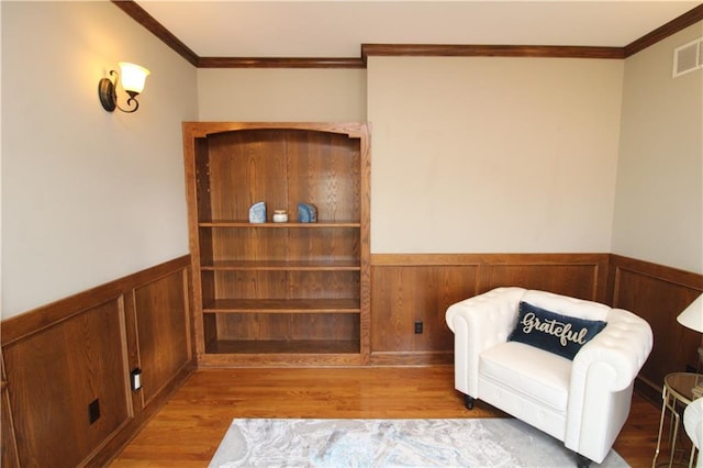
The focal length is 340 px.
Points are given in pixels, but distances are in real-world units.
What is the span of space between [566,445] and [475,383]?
555 millimetres

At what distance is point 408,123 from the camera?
2.74m

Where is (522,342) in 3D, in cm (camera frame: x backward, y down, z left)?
(-227, 73, -115)

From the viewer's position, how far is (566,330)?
83.0 inches

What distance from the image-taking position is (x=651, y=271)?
7.96ft

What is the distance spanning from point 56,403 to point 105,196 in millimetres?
1049

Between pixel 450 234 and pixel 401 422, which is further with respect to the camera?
pixel 450 234

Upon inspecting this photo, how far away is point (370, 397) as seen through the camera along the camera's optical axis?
97.7 inches

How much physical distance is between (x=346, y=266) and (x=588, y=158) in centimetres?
218

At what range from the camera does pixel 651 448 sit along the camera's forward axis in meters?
1.95

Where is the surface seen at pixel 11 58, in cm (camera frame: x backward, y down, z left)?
(-135, -70, 137)

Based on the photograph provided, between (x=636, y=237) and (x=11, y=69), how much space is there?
3.82 m

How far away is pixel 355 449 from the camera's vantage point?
195 centimetres

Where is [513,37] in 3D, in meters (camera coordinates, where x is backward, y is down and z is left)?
(-2.49, -1.45, -1.20)

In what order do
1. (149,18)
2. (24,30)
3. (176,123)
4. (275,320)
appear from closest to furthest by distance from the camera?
(24,30) < (149,18) < (176,123) < (275,320)

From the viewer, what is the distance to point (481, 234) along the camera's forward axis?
2.84 meters

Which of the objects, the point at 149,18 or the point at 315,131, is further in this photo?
the point at 315,131

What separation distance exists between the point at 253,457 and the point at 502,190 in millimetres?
2590

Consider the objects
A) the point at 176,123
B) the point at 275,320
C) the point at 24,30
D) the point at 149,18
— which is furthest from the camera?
the point at 275,320

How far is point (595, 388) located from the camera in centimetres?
167

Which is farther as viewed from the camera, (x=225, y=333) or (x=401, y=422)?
(x=225, y=333)

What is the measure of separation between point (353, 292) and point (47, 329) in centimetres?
216

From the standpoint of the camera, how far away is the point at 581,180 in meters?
2.78
